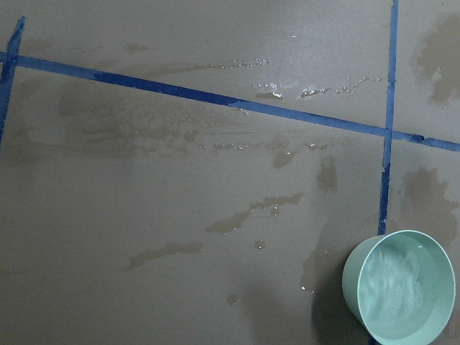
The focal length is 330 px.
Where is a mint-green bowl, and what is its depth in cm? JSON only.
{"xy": [398, 279], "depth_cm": 37.1}
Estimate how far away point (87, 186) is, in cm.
30.2
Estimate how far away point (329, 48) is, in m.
0.378
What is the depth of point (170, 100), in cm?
32.7
